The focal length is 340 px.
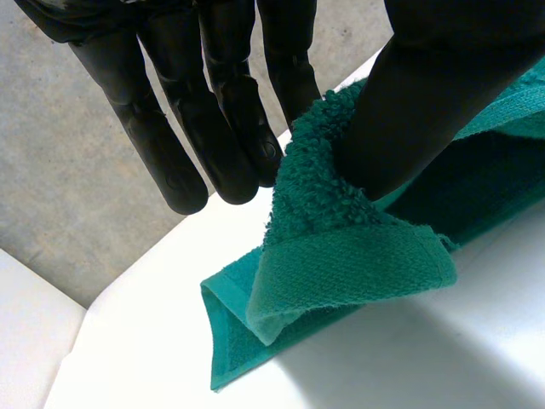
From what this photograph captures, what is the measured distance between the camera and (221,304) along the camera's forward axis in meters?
0.290

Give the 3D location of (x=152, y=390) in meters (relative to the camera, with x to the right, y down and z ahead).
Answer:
(-0.114, 0.172, 0.311)

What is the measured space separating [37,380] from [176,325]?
25.6cm

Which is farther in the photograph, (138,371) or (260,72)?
(260,72)

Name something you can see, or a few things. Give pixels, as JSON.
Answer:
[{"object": "towel", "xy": [349, 265]}]

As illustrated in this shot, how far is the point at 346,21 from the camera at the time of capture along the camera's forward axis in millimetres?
692

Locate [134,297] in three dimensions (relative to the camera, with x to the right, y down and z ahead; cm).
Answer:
(-22.0, 14.4, 53.0)

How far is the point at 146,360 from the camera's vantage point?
14.16 inches

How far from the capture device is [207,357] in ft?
0.972

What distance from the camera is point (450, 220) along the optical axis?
0.734 ft

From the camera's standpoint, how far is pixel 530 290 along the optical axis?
0.551ft

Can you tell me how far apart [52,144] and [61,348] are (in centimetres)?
34.8

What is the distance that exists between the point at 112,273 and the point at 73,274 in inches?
2.80

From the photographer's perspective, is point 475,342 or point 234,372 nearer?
point 475,342

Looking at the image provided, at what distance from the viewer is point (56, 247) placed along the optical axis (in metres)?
0.635

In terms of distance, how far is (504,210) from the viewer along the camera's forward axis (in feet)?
0.682

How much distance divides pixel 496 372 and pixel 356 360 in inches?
2.92

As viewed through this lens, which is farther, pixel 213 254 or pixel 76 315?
pixel 76 315
